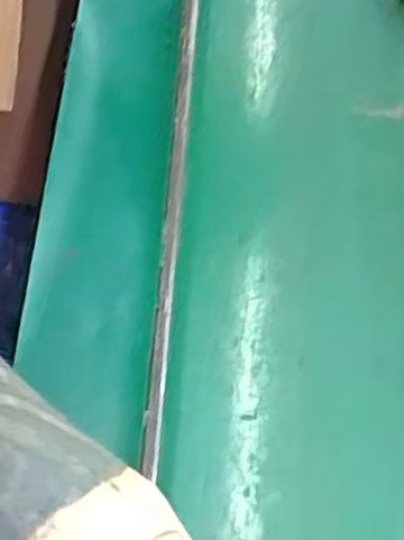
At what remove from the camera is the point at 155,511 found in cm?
24.5

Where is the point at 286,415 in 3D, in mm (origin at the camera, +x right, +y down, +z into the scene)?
(31, 54, 333)

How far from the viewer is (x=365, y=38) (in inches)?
17.91

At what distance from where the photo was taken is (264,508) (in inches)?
12.31

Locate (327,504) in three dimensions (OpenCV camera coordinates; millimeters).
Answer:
(44, 83, 318)

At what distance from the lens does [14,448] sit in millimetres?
241

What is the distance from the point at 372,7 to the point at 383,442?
240 millimetres

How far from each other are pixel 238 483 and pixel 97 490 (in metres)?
0.088

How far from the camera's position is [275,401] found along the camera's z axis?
1.102ft

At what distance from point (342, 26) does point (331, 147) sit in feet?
0.253

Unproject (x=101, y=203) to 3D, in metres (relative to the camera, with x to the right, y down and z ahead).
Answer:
(-0.042, -0.028, 0.369)

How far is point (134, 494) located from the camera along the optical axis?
0.808 feet

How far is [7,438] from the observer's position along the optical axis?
0.798 feet

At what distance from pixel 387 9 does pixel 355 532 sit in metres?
0.272

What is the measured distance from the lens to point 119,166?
38.3 centimetres

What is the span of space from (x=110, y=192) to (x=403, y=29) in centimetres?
18.4

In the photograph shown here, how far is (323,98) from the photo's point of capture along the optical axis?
0.436m

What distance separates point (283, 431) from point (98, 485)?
0.105 metres
